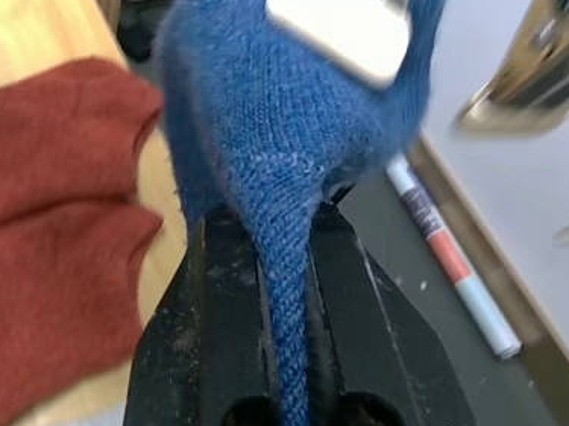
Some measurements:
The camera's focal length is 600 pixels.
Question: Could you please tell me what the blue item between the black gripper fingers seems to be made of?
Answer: Knitted fabric

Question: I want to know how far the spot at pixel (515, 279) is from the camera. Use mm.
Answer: Approximately 1120 mm.

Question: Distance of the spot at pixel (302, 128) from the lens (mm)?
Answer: Around 90 mm.

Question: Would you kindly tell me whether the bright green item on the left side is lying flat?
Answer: It's rusty red, not green.

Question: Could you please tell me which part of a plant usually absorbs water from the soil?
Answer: The roots

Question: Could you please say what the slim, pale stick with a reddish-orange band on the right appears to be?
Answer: It appears to be a marker pen.

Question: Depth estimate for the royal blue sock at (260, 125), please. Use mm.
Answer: It's 88 mm away.

